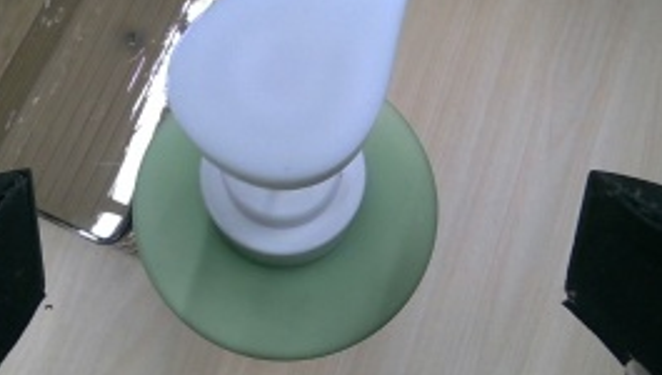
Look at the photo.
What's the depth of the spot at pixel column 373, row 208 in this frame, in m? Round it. 0.14m
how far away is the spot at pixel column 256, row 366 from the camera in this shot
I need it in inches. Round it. 12in
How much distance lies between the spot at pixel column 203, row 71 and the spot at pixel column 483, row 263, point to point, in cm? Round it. 28cm
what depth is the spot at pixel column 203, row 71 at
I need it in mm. 67mm
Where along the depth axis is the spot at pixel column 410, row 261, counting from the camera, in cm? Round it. 14cm
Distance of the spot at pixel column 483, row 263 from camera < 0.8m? Yes
